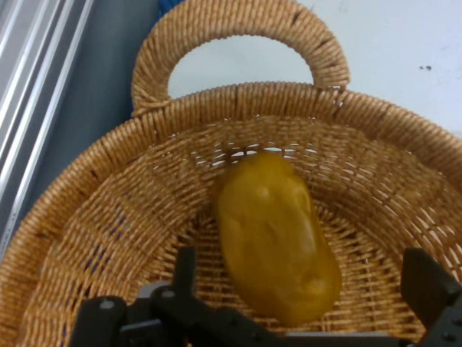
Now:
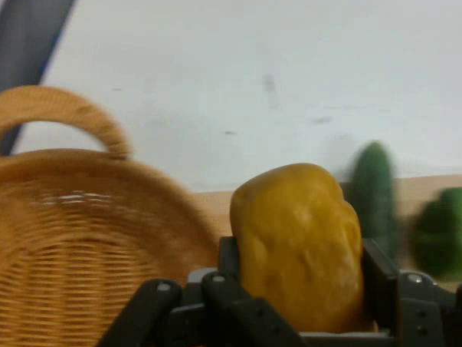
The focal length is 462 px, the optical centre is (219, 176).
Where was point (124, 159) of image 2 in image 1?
[342, 89]
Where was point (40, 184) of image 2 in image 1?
[215, 135]
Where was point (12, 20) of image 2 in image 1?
out of view
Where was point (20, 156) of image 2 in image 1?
[198, 95]
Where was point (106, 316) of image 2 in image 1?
hidden
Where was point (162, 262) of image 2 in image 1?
[373, 236]
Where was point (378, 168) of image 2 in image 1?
out of view
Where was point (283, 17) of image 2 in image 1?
out of view
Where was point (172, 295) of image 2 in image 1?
on the gripper
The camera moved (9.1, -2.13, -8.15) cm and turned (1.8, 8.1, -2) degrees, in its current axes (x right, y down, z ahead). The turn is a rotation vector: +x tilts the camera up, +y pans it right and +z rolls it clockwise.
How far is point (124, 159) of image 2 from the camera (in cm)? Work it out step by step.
In image 1: (342, 89)
Lens distortion: small
Without the rotation = (342, 89) rotated by (-1.8, -8.1, 2) degrees = (276, 109)
Parallax in x = 276 - 124 = 152 px
Pixels from centre = 276 - 219 = 57 px
Depth = (focal length × move right - pixels from centre × move ahead) / parallax = (462 × 9.1 - 57 × (-8.15)) / 152 = (4204.2 - (-464.55)) / 152 = 4668.75 / 152 = 30.7 cm
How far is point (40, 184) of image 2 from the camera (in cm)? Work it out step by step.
In image 1: (215, 135)
Lens distortion: small
Without the rotation = (215, 135) rotated by (-1.8, -8.1, 2) degrees = (150, 148)
Parallax in x = 150 - 40 = 110 px
Pixels from centre = 150 - 219 = -69 px
Depth = (focal length × move right - pixels from centre × move ahead) / parallax = (462 × 9.1 - (-69) × (-8.15)) / 110 = (4204.2 - 562.35) / 110 = 3641.85 / 110 = 33.1 cm
